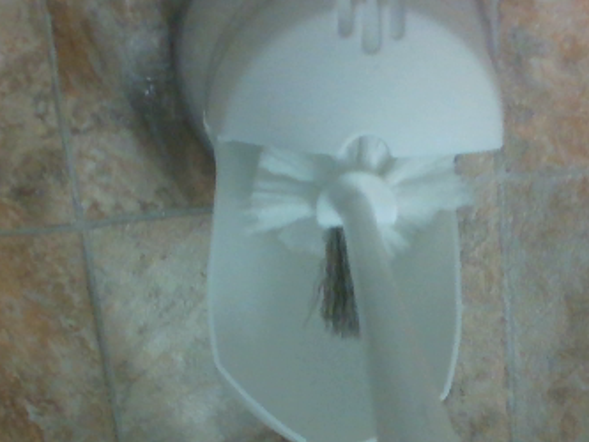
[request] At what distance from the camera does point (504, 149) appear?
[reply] approximately 19.6 inches
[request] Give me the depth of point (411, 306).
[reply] approximately 15.3 inches
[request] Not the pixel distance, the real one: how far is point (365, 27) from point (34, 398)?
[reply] approximately 11.8 inches
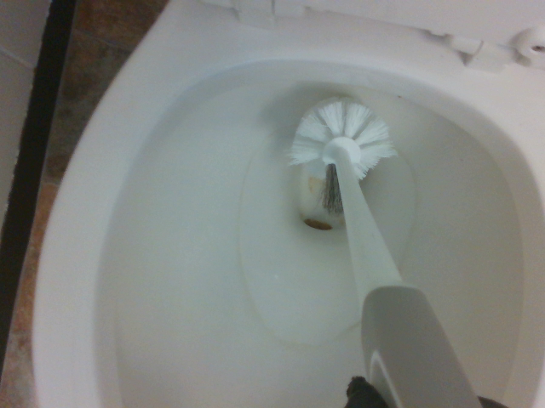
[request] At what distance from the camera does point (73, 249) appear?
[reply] approximately 13.1 inches
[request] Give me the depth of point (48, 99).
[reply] approximately 27.2 inches
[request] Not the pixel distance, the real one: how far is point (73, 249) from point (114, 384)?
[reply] approximately 3.7 inches
